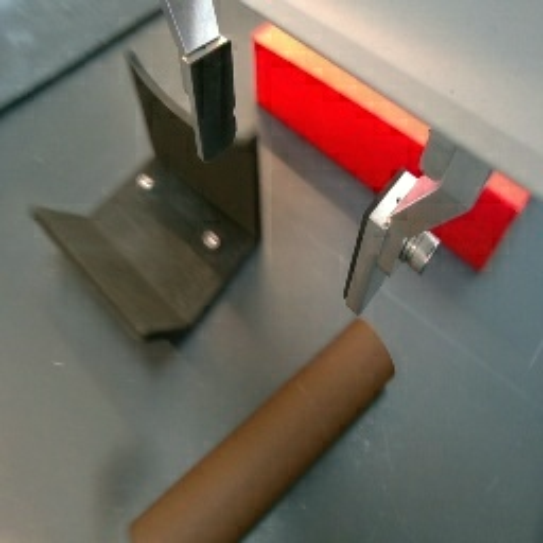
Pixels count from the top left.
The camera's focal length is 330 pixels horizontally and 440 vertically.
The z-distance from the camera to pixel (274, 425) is 171 mm.
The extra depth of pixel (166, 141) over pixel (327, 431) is 87 mm.
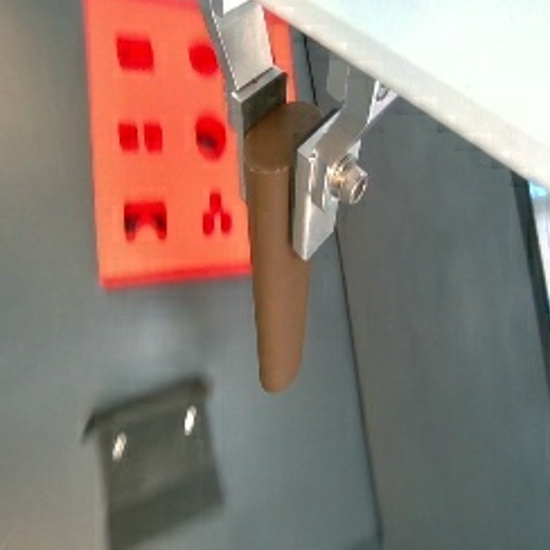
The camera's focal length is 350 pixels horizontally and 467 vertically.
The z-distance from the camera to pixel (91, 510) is 360 mm.
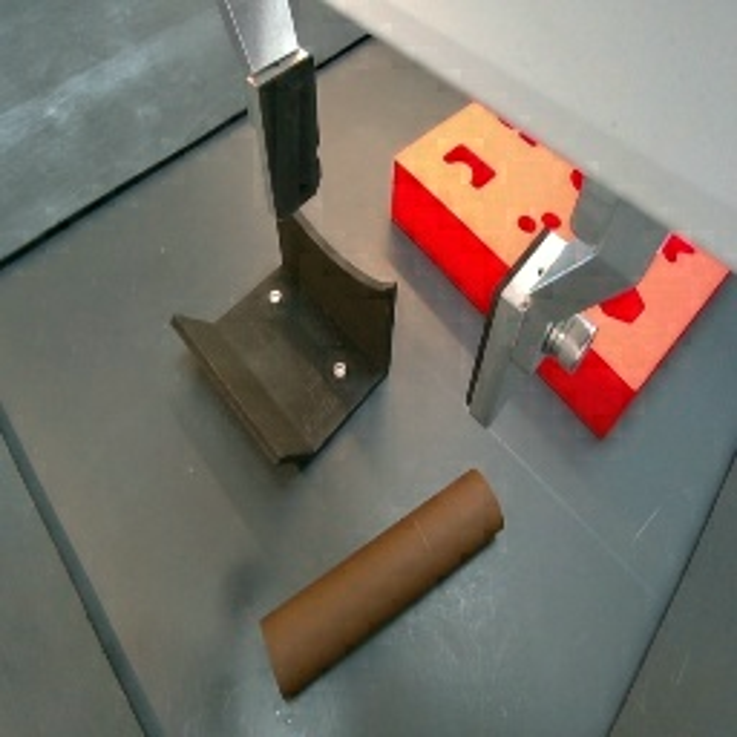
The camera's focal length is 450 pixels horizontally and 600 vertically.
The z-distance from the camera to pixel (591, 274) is 93 mm.
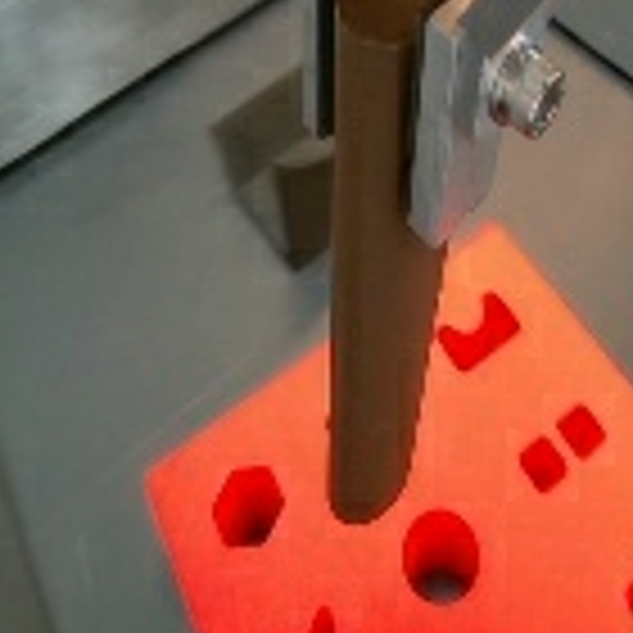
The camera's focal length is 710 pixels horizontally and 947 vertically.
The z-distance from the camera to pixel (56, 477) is 437 mm.
